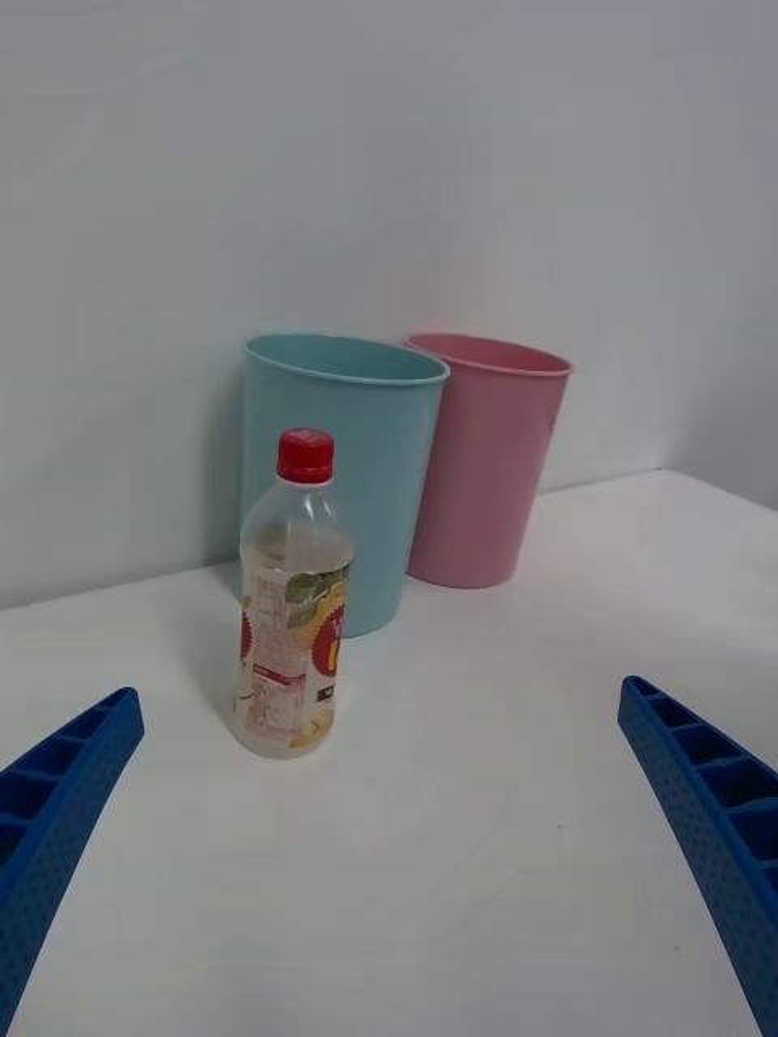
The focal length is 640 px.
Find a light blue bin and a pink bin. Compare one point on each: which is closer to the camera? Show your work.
Light blue bin: at (347, 472), depth ~ 46.9 cm
Pink bin: at (483, 456), depth ~ 57.5 cm
Depths: 46.9 < 57.5
Answer: light blue bin
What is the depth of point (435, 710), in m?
0.469
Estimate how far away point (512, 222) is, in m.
0.665
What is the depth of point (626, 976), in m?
0.295
